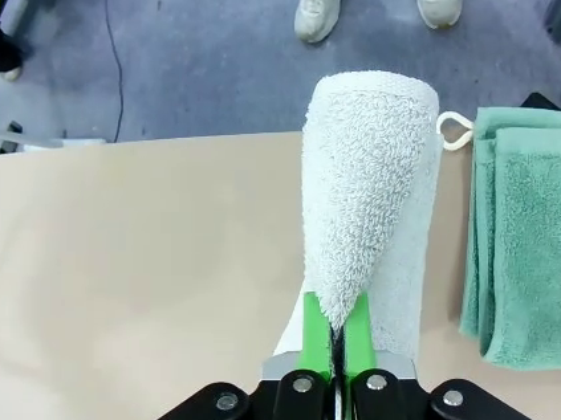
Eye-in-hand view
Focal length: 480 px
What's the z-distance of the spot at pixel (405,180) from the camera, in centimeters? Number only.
13.5

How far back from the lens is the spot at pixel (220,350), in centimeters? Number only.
41.4

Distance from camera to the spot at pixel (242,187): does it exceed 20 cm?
yes

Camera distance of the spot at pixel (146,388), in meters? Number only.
0.446

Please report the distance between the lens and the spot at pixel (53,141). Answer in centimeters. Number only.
172.0

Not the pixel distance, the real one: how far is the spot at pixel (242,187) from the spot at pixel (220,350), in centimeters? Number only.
14.5

